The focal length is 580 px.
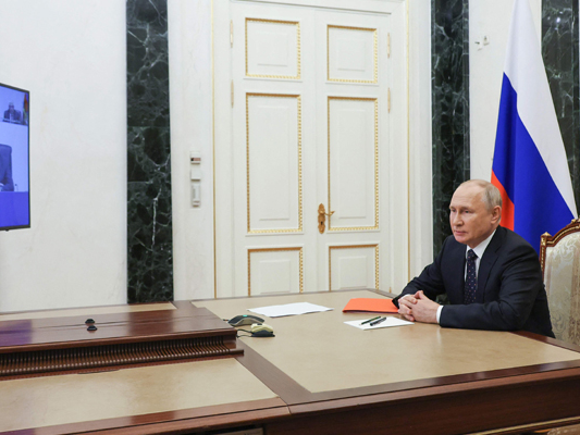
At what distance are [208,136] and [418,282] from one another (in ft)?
8.02

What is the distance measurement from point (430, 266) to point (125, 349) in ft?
4.91

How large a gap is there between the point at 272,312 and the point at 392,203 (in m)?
3.07

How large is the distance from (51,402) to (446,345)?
1.14m

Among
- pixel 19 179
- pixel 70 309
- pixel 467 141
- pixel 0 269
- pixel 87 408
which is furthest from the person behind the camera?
pixel 467 141

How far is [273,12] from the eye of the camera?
15.5ft

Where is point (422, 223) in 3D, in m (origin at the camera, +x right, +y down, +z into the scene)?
(1.18, 0.05, 5.15)

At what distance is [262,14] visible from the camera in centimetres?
469

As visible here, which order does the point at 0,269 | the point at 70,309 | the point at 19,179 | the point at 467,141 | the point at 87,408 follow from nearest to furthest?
the point at 87,408 < the point at 70,309 < the point at 19,179 < the point at 0,269 < the point at 467,141

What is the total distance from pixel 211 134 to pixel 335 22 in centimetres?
147

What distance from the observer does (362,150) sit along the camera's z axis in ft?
16.5

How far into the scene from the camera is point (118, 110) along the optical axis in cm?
430

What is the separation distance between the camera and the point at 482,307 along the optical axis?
202 centimetres

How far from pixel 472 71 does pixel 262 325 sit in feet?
12.4

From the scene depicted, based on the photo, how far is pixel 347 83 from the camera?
496 cm

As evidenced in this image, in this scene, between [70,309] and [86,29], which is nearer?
[70,309]

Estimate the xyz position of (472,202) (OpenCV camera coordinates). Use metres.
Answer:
(0.72, -0.06, 2.29)

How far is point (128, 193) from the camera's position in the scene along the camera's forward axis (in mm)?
4275

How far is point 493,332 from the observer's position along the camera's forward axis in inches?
78.2

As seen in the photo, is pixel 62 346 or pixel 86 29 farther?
pixel 86 29

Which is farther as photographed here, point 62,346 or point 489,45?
point 489,45

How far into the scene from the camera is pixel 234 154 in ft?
15.3

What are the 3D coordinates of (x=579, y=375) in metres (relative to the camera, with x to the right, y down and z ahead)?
(0.76, 0.41, 1.53)
